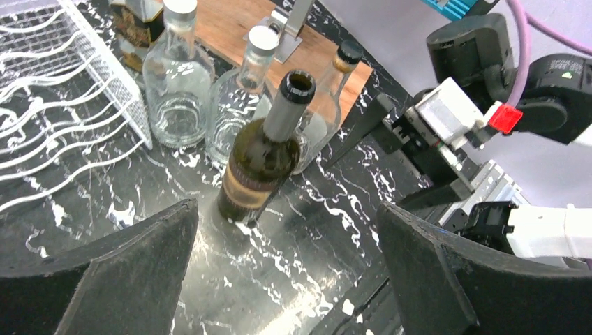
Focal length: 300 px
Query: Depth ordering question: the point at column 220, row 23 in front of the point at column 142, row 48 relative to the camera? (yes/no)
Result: no
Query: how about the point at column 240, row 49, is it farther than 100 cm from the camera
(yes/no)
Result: no
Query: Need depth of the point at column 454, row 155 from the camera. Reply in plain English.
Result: In camera coordinates, the point at column 454, row 155 has a depth of 30.3 cm.
